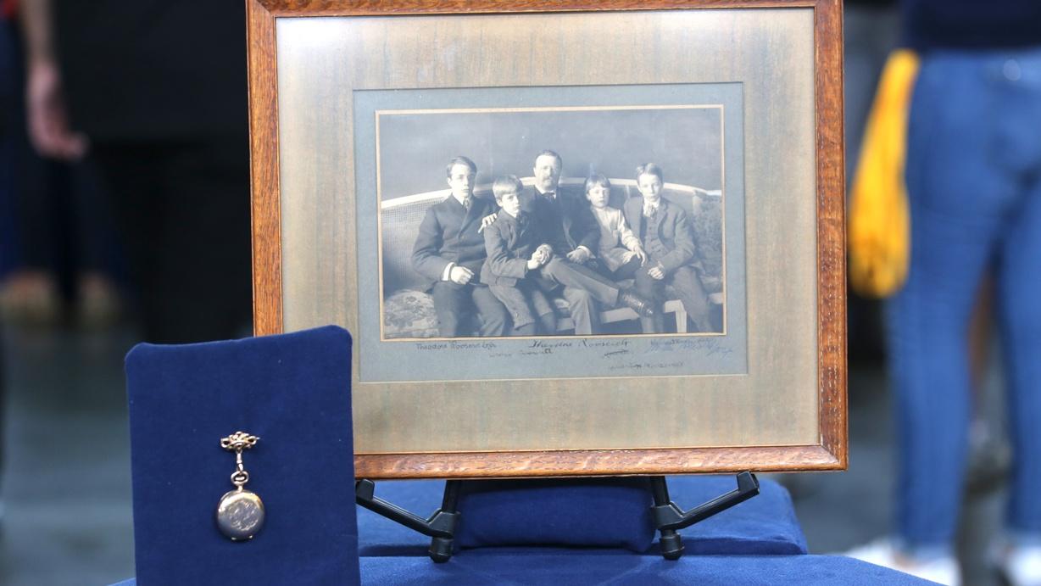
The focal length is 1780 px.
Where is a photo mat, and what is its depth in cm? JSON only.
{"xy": [582, 152], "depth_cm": 140.4}
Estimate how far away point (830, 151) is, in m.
1.395
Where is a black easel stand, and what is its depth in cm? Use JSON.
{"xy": [451, 513], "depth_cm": 145.0}
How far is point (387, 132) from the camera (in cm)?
140.3
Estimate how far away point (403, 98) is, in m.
1.402
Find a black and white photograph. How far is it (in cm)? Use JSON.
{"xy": [551, 220], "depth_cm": 140.4}
